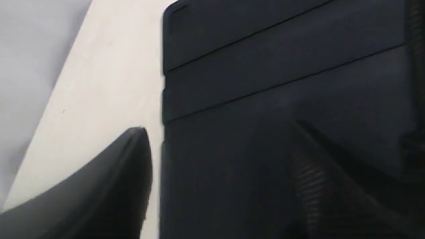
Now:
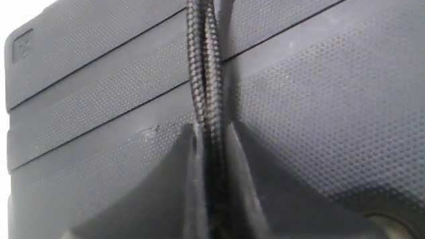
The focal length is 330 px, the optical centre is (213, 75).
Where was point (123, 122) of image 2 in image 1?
[268, 98]
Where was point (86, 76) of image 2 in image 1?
[235, 53]
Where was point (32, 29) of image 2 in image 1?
[187, 6]
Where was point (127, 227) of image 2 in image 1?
on the gripper
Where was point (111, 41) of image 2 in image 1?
[260, 25]
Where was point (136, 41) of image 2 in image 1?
[285, 28]
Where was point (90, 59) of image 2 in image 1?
[240, 39]
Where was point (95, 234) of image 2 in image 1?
on the gripper
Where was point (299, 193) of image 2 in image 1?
on the gripper
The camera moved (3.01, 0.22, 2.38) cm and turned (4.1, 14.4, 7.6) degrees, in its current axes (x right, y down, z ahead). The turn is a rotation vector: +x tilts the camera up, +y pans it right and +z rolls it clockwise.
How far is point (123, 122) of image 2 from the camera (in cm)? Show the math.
In image 1: (268, 98)
Lens distortion: small
Corrected for the turn = (268, 98) rotated by (-4.1, -14.4, -7.6) degrees = (189, 120)
Disparity in x = 189 - 123 = 66 px
Pixels from centre = 189 - 213 = -24 px
Depth = (focal length × move right - pixels from centre × move ahead) / disparity = (330 × 3.01 - (-24) × 2.38) / 66 = (993.3 - (-57.12)) / 66 = 1050.42 / 66 = 15.9 cm
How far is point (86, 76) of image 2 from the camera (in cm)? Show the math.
In image 1: (235, 53)
Lens distortion: small
Corrected for the turn = (235, 53) rotated by (-4.1, -14.4, -7.6) degrees = (150, 79)
Disparity in x = 150 - 86 = 64 px
Pixels from centre = 150 - 213 = -63 px
Depth = (focal length × move right - pixels from centre × move ahead) / disparity = (330 × 3.01 - (-63) × 2.38) / 64 = (993.3 - (-149.94)) / 64 = 1143.24 / 64 = 17.9 cm
